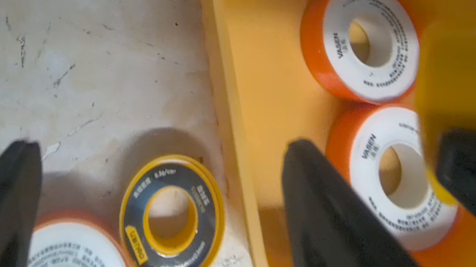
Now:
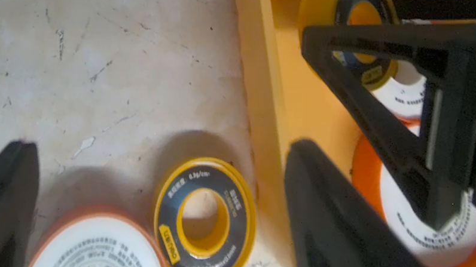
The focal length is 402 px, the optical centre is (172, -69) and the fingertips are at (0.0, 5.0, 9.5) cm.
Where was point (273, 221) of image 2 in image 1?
[239, 215]
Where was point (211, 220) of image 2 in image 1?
[181, 217]
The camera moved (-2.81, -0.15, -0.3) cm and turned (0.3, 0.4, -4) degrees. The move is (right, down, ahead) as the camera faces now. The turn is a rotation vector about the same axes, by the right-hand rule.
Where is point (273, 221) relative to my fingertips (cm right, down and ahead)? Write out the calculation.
In image 1: (239, 215)
Lens distortion: small
Without the rotation = (239, 215) rotated by (-0.3, -0.4, 4) degrees = (216, 222)
Parallax in x = 216 - 273 = -57 px
Pixels from centre = 216 - 172 = 44 px
Depth = (focal length · move right - pixels from centre · move ahead) / parallax = (402 · (-2.81) - 44 · (-0.3)) / (-57) = (-1129.62 - (-13.2)) / (-57) = -1116.42 / (-57) = 19.6 cm
Right of the camera ≈ 5.0 cm
Down from the camera ≈ 13.3 cm
Offset = (right, down, depth) - fingertips = (5.0, 13.3, 19.6) - (0.0, 5.0, 9.5) = (5.0, 8.3, 10.1) cm
Would closing now pinch that exact spot? no
